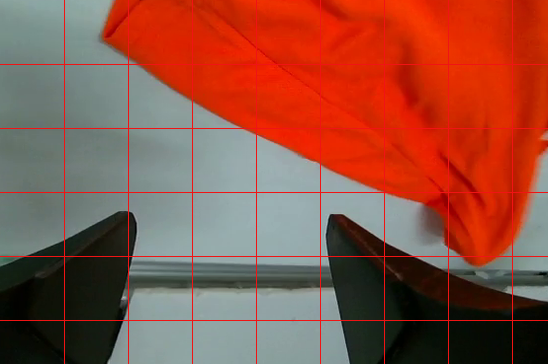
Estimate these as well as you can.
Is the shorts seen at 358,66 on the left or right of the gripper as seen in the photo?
right
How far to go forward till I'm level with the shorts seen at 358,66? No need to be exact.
154 mm
